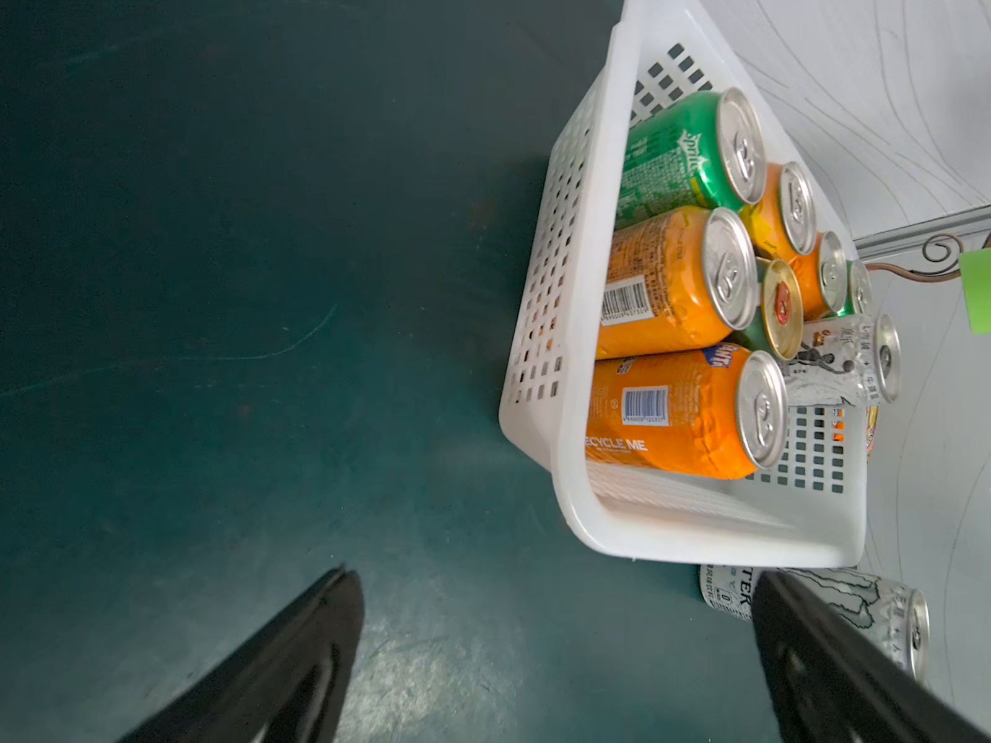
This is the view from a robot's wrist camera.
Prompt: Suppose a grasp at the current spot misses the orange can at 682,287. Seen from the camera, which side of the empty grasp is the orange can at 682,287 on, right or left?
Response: Right.

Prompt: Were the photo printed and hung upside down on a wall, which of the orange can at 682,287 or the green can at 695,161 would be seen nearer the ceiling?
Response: The orange can.

